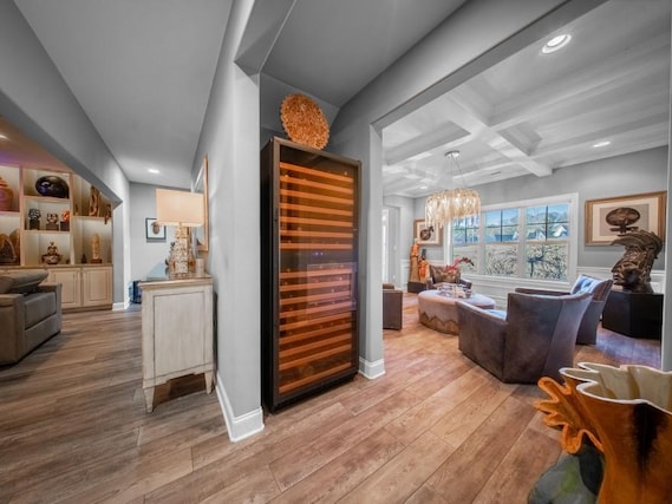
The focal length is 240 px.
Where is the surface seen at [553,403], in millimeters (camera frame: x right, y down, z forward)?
(582, 411, 684)

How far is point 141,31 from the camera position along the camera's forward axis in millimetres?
1594

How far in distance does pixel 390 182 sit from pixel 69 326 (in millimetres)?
6179

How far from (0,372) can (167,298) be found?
215cm

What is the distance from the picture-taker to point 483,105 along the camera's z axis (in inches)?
105

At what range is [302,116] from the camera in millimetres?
2078

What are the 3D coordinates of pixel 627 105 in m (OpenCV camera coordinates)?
(3.09, -1.56, 2.76)

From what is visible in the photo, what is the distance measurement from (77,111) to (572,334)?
527cm

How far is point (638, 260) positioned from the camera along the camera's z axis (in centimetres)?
352

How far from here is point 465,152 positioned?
3.91 meters

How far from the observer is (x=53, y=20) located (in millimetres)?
1447

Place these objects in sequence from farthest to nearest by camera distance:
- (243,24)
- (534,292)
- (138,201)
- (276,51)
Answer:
(138,201), (534,292), (276,51), (243,24)

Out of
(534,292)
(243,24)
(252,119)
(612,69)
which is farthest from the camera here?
(534,292)

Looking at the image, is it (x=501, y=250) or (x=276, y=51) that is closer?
(x=276, y=51)

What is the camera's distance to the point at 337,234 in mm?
2046

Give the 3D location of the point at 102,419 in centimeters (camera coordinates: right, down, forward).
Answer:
(-165, 118, 154)

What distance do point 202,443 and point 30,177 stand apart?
571 cm

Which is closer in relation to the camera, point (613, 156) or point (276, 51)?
point (276, 51)

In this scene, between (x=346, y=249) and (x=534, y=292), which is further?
(x=534, y=292)

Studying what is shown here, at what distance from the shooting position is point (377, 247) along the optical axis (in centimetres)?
229

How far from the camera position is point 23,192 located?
141 inches

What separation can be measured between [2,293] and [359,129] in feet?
13.2

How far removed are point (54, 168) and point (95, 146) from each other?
204 cm
